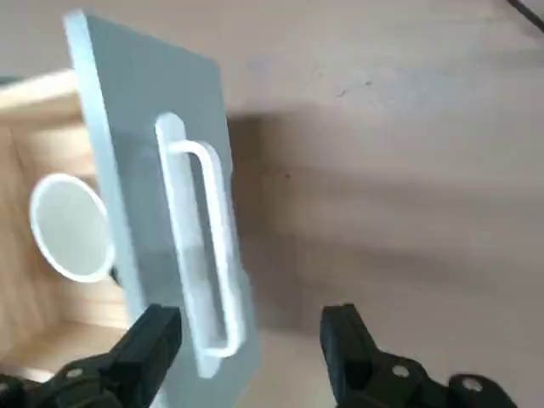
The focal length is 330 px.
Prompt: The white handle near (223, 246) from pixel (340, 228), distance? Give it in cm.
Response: approx 26.5 cm

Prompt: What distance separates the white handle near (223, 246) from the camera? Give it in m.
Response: About 0.230 m.

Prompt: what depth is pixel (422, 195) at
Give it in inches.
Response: It's roughly 16.3 in from the lens.

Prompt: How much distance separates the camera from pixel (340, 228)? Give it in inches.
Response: That's 18.2 in.

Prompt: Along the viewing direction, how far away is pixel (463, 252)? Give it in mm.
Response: About 411 mm.

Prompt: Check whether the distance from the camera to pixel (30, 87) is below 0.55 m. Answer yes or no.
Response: Yes.

